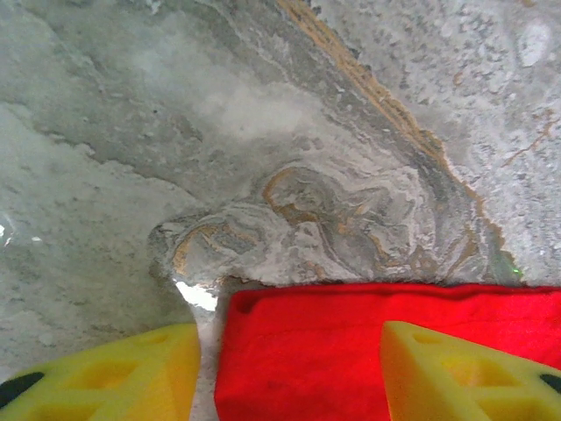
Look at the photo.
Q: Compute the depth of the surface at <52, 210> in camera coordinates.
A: About 68 millimetres from the camera.
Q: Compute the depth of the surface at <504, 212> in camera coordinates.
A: About 113 millimetres from the camera.
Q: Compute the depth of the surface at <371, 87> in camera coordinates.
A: About 79 millimetres from the camera.
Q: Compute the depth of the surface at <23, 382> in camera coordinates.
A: About 61 millimetres from the camera.
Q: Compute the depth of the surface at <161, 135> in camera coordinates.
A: About 69 millimetres from the camera.
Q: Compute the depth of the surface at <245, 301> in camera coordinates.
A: About 93 millimetres from the camera.
